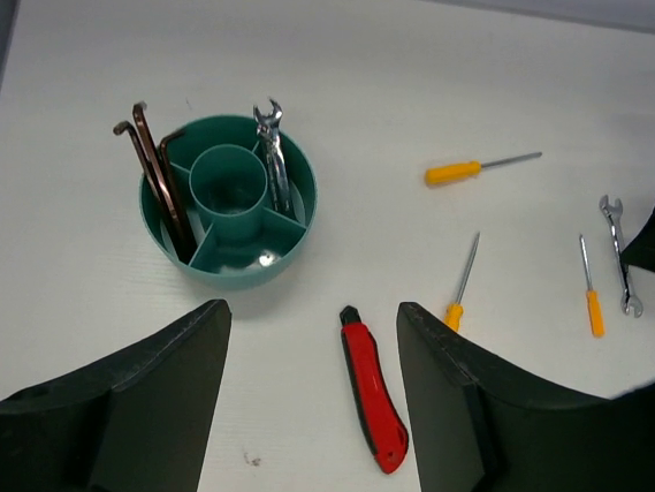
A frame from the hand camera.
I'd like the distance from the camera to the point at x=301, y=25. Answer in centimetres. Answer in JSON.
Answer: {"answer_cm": 55.1}
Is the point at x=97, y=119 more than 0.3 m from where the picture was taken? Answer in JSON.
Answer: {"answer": true}
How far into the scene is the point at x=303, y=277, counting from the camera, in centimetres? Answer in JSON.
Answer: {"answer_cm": 46.5}
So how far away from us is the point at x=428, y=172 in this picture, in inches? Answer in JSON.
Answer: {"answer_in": 19.9}
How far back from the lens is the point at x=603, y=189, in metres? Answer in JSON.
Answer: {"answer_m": 0.552}
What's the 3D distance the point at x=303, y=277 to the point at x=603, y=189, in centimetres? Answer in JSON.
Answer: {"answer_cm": 39.0}
